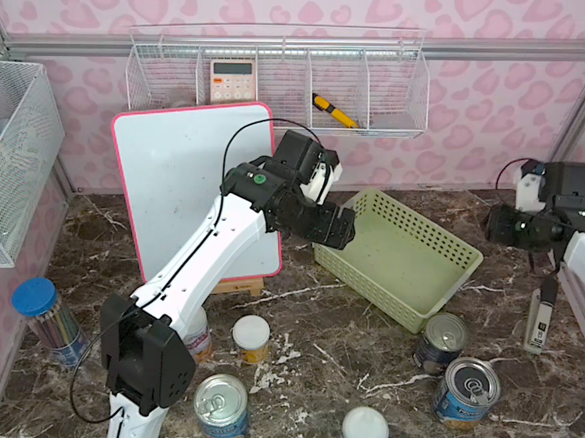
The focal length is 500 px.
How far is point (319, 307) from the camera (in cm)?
101.9
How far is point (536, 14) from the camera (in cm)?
94.1
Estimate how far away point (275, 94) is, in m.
1.05
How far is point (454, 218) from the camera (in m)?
1.18
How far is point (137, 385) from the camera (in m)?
0.56
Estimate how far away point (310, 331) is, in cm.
98.8
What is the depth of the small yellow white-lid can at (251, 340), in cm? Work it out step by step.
True size ≈ 9.0 cm
Endpoints: (251, 315), (251, 364)
Size in the image = 364 - 315 = 49 px
Depth = focal length × true size / size in the image = 500 × 9.0 / 49 = 91.8 cm
